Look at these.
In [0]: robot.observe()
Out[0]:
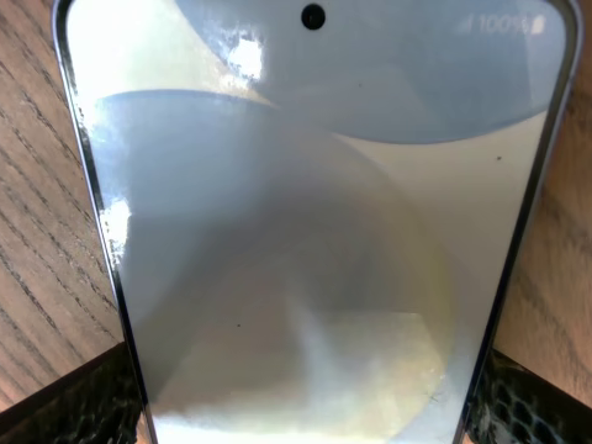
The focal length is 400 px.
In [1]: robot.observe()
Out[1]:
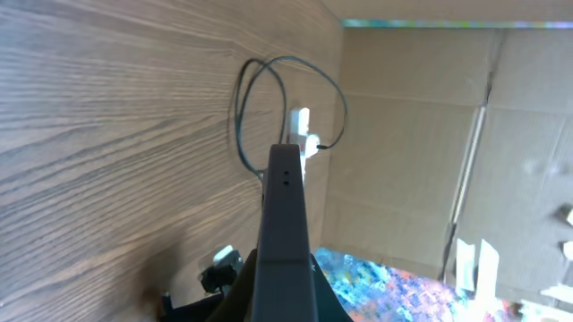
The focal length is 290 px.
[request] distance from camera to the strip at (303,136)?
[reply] 25.5 in.
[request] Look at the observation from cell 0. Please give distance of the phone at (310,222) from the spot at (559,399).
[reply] 2.0 in.
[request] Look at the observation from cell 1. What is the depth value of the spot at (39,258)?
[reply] 9.0 in.
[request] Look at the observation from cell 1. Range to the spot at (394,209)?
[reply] 39.3 in.
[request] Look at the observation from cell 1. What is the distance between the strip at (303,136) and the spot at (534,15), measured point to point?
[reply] 24.2 in.
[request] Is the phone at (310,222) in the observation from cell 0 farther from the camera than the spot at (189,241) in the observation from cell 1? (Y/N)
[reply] N.
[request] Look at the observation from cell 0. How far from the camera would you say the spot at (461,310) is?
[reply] 3.1 in.
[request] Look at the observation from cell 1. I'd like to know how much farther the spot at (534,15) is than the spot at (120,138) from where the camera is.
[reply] 15.7 in.
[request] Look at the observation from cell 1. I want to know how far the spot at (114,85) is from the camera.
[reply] 10.3 in.
